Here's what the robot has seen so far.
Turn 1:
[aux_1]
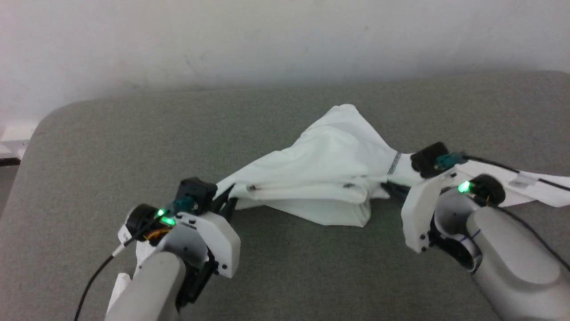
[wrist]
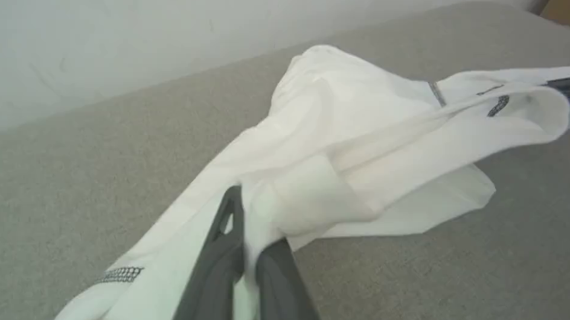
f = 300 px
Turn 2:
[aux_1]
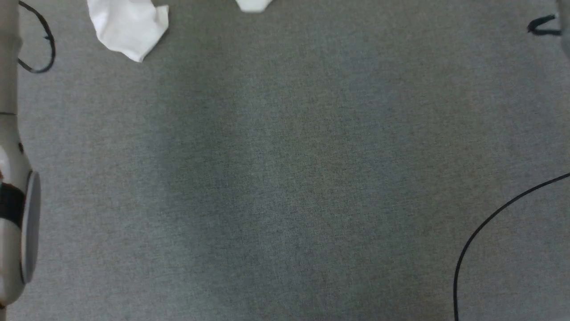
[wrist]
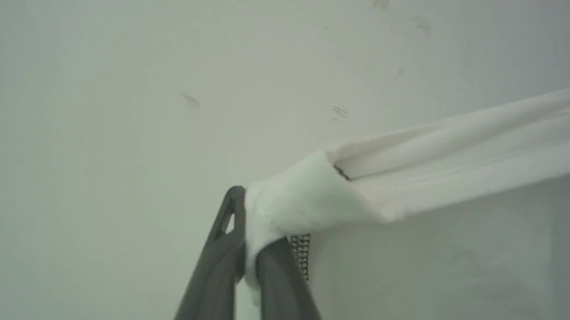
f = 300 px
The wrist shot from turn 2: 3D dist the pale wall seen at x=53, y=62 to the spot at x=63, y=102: 4.4 centimetres
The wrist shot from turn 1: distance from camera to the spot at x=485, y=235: 22.4 centimetres
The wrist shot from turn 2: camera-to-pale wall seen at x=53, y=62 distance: 28.8 centimetres
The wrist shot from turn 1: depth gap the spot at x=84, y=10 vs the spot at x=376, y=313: 17.2 centimetres
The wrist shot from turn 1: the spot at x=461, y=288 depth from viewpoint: 20.2 centimetres
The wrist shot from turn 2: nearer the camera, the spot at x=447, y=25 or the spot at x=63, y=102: The spot at x=63, y=102
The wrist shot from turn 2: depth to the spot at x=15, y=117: 28.5 centimetres
